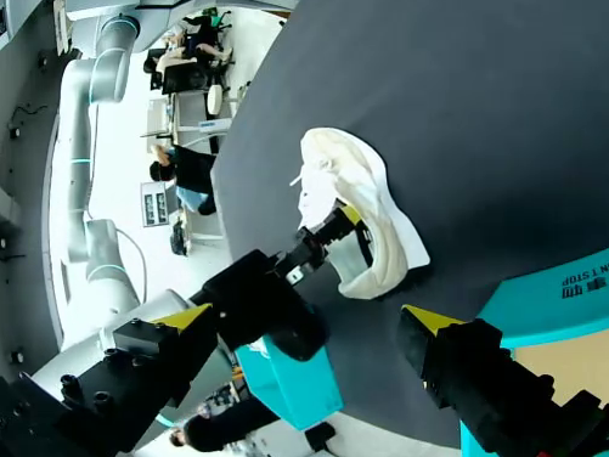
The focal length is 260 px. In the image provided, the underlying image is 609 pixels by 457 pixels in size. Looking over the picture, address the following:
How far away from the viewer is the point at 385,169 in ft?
1.157

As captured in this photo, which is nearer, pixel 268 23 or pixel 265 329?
pixel 265 329

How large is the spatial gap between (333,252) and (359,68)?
29.4 centimetres

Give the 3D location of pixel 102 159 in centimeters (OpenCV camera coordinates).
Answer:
(-282.5, -90.3, 267.5)

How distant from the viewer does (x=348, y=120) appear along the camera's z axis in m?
0.396

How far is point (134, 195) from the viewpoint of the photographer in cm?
284.8

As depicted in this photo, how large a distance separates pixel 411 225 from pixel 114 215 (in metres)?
3.483

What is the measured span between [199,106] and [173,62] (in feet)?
3.643

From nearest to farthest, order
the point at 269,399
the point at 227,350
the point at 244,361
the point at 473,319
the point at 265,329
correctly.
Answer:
the point at 227,350 → the point at 265,329 → the point at 473,319 → the point at 269,399 → the point at 244,361

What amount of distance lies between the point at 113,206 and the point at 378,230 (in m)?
3.509

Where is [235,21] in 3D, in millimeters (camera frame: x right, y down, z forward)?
(-1042, -3021, 2766)

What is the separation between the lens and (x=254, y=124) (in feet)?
2.307

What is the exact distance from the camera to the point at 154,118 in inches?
127.64

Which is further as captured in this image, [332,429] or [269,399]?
[332,429]

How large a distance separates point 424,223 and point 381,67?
0.774 feet

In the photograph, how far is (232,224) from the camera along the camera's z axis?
3.298 feet

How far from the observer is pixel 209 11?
326.6 cm

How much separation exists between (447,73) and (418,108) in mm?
65

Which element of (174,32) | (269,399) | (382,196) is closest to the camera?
(382,196)

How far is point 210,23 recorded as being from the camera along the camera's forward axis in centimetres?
306.6

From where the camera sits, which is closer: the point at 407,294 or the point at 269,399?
the point at 407,294

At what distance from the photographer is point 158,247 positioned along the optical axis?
9.445 feet

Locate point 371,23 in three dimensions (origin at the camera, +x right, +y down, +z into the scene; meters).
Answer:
(0.106, -0.323, 0.302)
